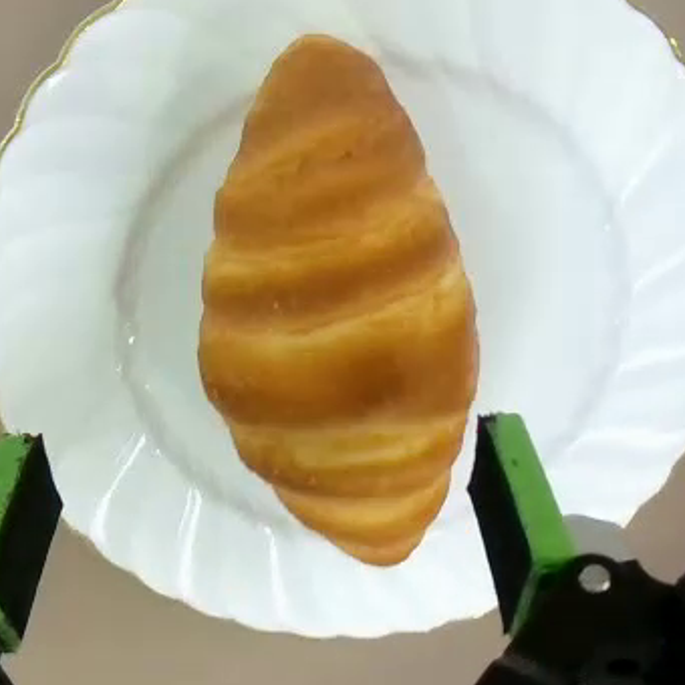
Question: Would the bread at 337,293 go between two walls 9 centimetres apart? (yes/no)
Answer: yes

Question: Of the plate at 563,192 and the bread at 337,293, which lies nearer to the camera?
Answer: bread

